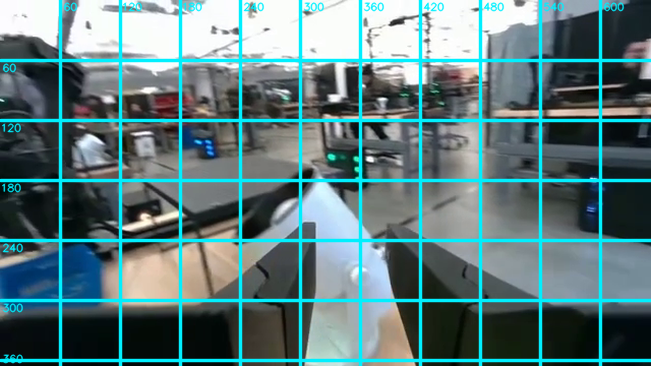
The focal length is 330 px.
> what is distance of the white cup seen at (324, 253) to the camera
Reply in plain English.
It's about 0.3 m away.
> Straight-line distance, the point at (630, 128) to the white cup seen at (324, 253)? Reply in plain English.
They're about 2.9 m apart.
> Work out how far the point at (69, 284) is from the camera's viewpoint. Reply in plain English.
Maybe 0.5 m.
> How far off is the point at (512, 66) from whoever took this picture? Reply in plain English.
It's about 3.8 m away.
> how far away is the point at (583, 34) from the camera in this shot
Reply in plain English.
It's about 3.3 m away.
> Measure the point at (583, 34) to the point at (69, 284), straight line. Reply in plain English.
It comes to 4.4 m.
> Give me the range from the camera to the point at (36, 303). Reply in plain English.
Depth: 0.4 m.
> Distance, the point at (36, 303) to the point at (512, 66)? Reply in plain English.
Around 4.5 m, point to point.
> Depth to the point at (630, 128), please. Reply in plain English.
Around 2.2 m.
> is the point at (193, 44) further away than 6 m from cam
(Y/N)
N
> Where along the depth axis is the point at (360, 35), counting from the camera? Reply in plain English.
That's 4.8 m.
